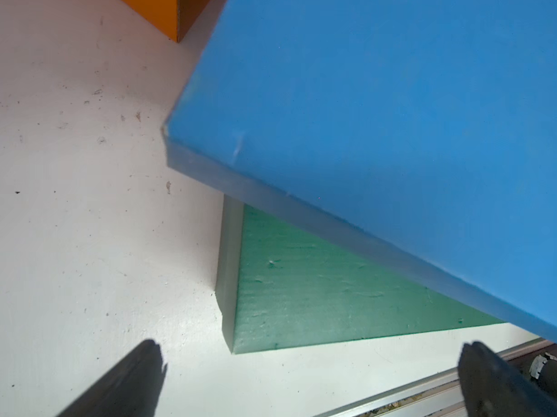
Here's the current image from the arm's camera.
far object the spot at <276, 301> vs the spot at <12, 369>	The spot at <12, 369>
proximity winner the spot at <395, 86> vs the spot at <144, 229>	The spot at <395, 86>
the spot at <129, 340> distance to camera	0.28 metres
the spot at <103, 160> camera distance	0.27 metres
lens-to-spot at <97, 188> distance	0.27 metres
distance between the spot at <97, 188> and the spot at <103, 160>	0.02 metres
